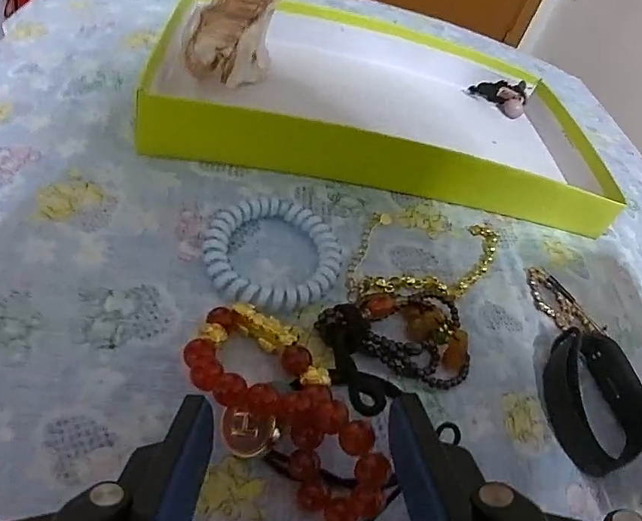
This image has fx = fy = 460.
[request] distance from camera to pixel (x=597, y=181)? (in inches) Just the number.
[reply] 10.7
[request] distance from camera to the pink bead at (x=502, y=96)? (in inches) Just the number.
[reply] 12.9
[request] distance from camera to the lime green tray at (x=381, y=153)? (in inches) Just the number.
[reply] 8.1
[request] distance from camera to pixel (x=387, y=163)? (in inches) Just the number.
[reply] 8.3
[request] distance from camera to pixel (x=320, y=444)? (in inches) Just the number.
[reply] 5.0
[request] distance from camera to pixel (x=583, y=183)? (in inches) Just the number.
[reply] 11.1
